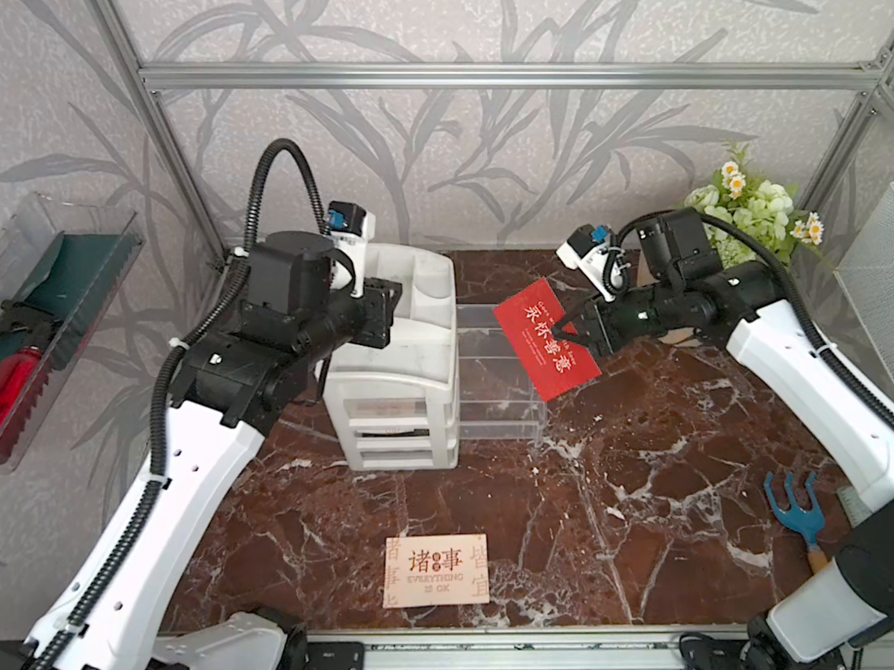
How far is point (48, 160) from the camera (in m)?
0.79
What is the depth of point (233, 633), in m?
0.58
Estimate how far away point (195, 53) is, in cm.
94.9
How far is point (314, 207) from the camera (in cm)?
57.9
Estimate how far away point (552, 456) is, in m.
0.95
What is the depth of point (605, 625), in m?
0.80
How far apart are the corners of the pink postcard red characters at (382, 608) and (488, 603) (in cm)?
14.2
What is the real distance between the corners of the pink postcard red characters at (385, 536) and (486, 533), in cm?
14.5
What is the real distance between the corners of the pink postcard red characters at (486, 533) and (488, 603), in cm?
8.9
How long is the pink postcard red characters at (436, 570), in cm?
14.4
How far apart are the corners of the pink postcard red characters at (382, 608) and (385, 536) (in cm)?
9.3
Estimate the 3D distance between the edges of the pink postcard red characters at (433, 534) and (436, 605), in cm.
9.0
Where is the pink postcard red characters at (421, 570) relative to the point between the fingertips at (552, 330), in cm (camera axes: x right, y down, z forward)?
-17.6, 33.9, 6.3
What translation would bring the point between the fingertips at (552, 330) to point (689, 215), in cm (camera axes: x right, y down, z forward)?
12.2, -12.7, -15.7
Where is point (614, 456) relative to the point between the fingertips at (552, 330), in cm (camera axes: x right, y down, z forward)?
12.0, 20.7, 17.1
